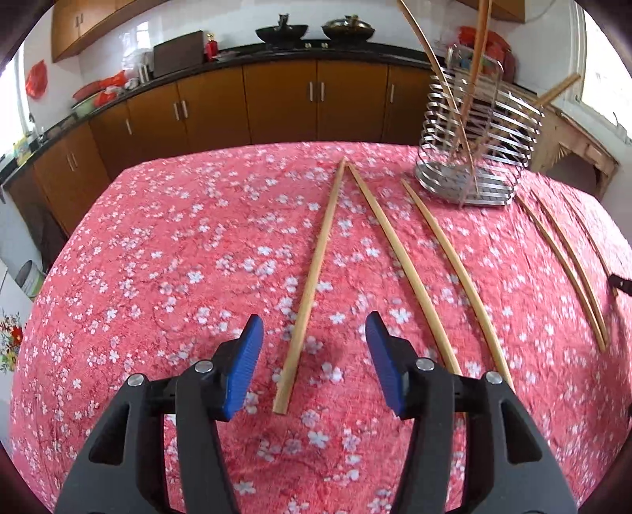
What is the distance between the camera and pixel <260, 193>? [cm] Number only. 22.2
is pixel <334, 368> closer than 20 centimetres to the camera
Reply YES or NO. YES
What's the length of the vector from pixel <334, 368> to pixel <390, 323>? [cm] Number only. 4.2
